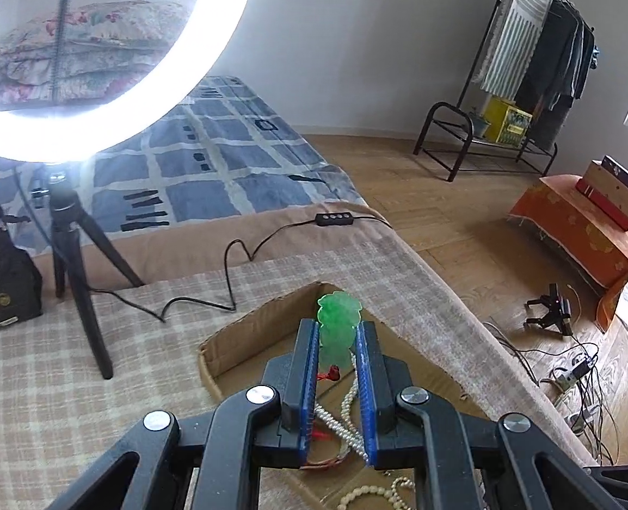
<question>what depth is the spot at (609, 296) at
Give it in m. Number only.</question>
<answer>1.069</answer>
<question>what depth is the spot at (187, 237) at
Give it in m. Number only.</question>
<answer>0.460</answer>
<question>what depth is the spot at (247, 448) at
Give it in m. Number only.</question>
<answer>0.061</answer>
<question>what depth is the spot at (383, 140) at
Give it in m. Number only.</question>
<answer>1.962</answer>
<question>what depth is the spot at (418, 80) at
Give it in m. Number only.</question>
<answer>1.785</answer>
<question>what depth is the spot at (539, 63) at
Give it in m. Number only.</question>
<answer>1.481</answer>
